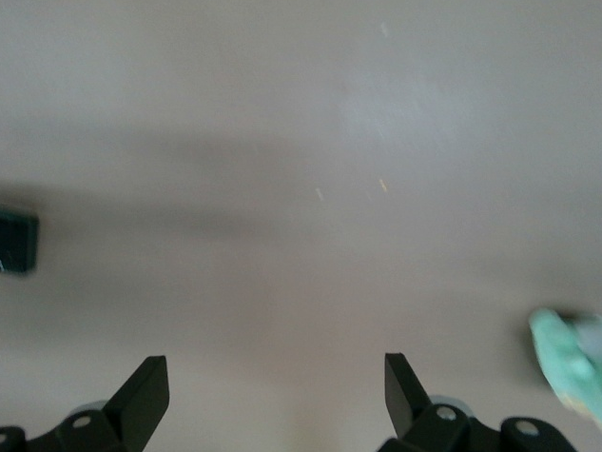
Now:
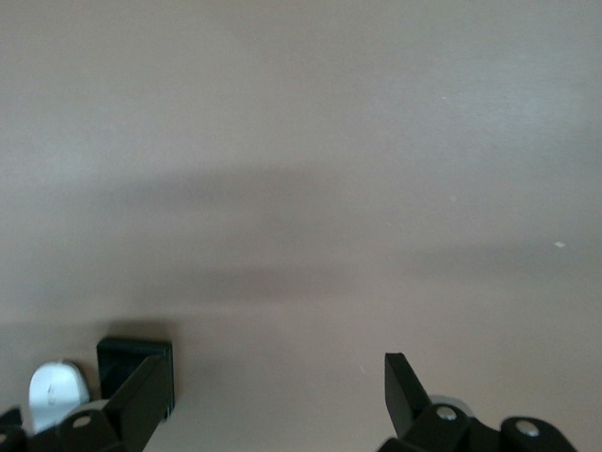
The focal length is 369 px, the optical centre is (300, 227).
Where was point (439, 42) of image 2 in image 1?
[259, 37]
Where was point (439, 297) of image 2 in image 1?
[240, 214]
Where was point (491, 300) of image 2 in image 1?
[274, 223]
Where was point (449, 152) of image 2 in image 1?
[257, 114]
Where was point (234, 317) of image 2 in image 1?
[94, 204]
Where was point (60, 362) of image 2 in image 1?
out of view
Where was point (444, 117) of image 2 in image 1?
[256, 89]
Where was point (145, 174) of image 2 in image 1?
[37, 82]
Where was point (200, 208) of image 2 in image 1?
[78, 117]
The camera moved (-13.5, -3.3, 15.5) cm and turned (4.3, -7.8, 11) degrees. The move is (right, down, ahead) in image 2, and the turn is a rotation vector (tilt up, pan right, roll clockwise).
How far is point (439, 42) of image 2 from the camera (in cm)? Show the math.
Same point in image 1: (259, 37)
Lens distortion: small
Corrected for the turn = (259, 37) rotated by (-4.3, 7.8, -11) degrees = (278, 79)
Shift in x = 278 - 439 = -161 px
Pixels from centre = 278 - 300 = -22 px
Depth = (focal length * move right - pixels from centre * move ahead) / shift = (369 * (-13.5) - (-22) * 15.5) / (-161) = (-4981.5 - (-341)) / (-161) = -4640.5 / (-161) = 28.8 cm
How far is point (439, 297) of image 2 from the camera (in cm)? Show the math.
Same point in image 1: (240, 214)
Lens distortion: small
Corrected for the turn = (240, 214) rotated by (-4.3, 7.8, -11) degrees = (292, 248)
Shift in x = 292 - 439 = -147 px
Pixels from centre = 292 - 300 = -8 px
Depth = (focal length * move right - pixels from centre * move ahead) / shift = (369 * (-13.5) - (-8) * 15.5) / (-147) = (-4981.5 - (-124)) / (-147) = -4857.5 / (-147) = 33.0 cm
